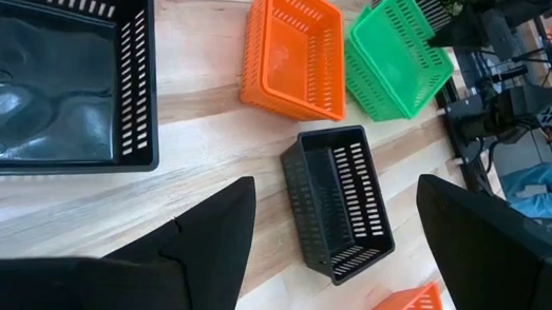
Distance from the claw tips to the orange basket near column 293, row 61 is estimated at 0.36 metres.
